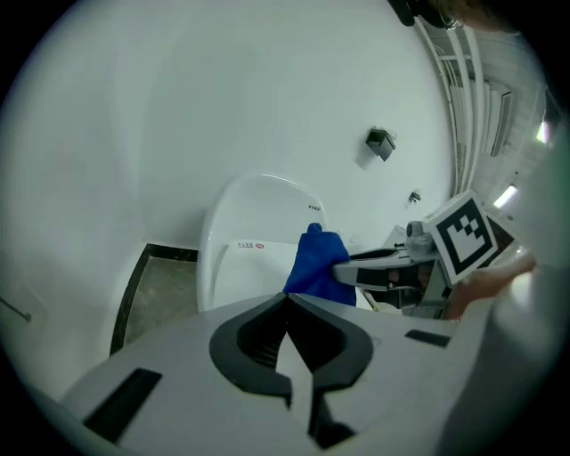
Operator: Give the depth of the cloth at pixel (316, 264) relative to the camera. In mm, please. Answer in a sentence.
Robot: The cloth at pixel (316, 264) lies at roughly 177 mm from the camera.
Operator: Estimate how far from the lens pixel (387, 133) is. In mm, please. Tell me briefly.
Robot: The depth at pixel (387, 133) is 562 mm.
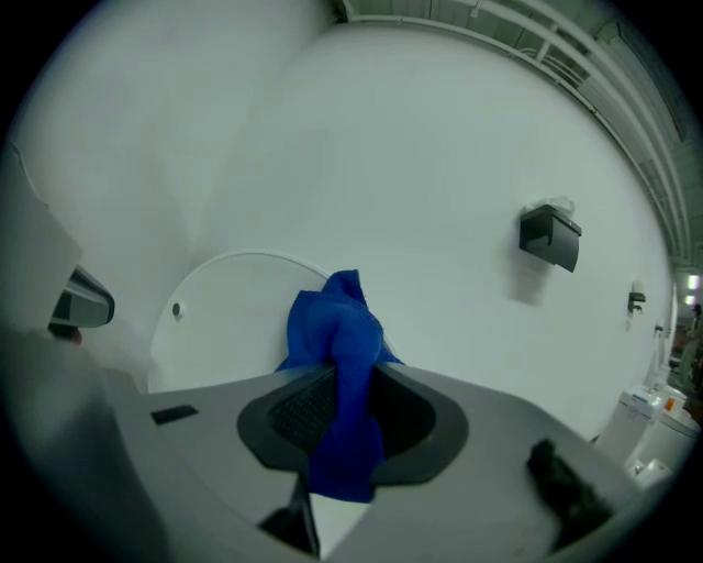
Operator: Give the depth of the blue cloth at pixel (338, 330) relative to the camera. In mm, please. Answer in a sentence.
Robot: The blue cloth at pixel (338, 330) lies at roughly 107 mm from the camera.
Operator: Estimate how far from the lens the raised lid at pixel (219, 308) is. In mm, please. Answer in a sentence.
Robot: The depth at the raised lid at pixel (219, 308) is 153 mm.
